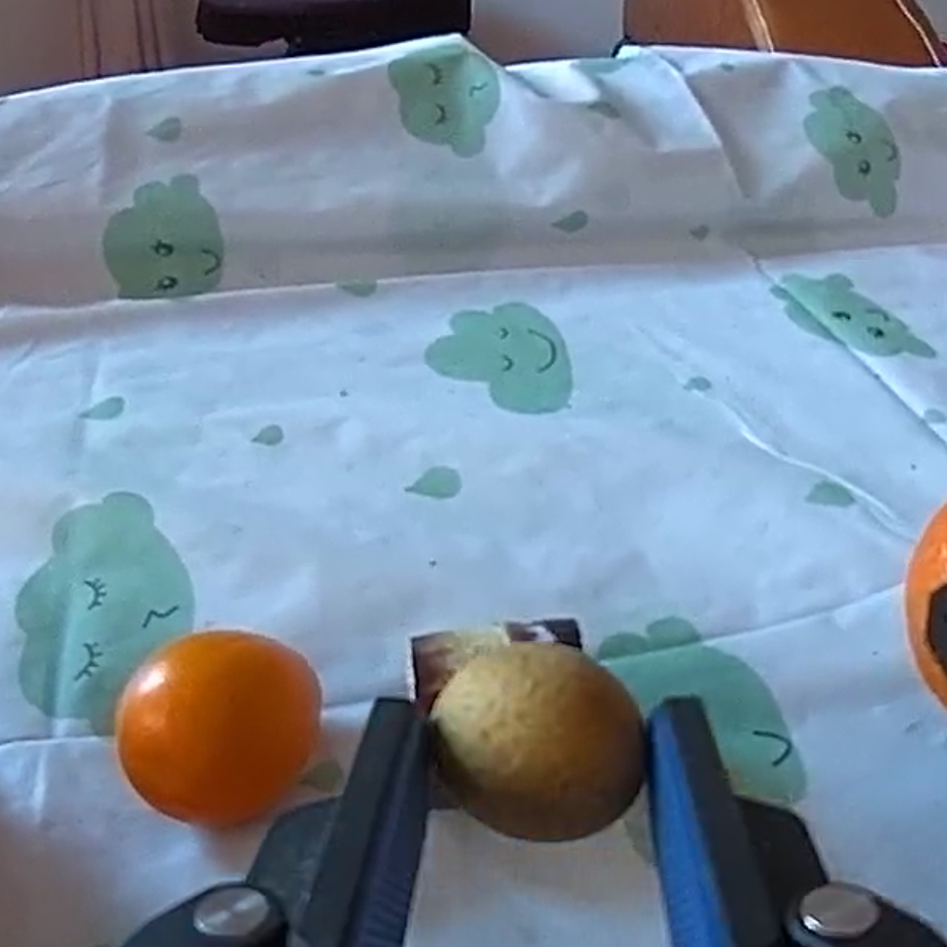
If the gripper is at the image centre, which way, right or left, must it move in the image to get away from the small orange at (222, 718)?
right

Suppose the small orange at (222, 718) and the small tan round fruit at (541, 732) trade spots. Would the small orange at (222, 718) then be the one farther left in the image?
no

